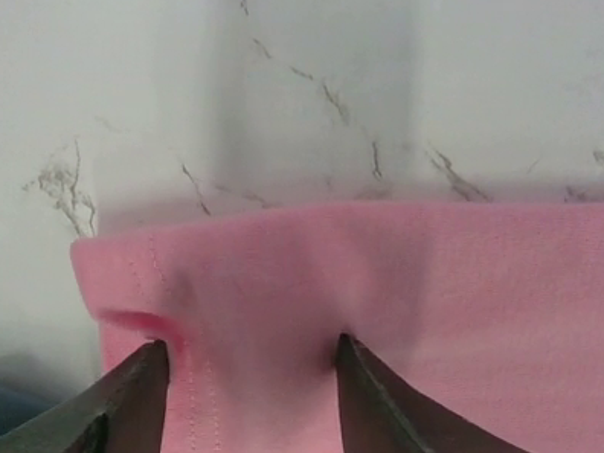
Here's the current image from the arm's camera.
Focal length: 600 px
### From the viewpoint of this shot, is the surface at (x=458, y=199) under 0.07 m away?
no

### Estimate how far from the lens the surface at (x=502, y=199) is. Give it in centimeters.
13.4 cm

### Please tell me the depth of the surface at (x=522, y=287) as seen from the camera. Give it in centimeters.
13.8 cm

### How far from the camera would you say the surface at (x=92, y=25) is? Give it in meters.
0.138 m

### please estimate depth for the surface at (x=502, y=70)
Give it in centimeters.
12.6 cm

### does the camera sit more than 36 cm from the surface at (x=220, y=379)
no

